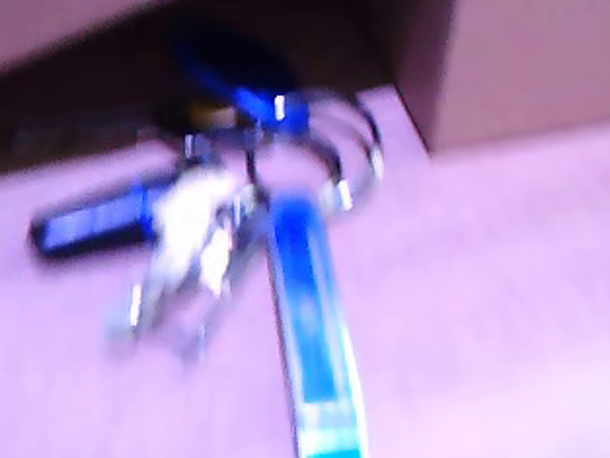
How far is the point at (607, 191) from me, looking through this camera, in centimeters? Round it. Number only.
21
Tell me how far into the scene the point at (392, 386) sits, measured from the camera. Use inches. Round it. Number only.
7
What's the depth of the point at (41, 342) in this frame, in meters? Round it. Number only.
0.17
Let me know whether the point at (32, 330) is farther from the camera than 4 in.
Yes
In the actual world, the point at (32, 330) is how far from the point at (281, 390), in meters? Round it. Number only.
0.05
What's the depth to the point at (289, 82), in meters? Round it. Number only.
0.22
